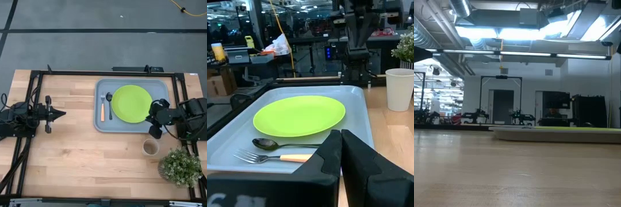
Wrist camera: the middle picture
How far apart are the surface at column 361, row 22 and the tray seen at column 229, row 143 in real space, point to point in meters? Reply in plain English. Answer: Around 0.44 m, point to point.
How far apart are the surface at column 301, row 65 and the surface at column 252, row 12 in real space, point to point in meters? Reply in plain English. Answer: Around 1.28 m, point to point.
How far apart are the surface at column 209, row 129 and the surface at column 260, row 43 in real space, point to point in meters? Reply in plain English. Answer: Around 3.27 m, point to point.
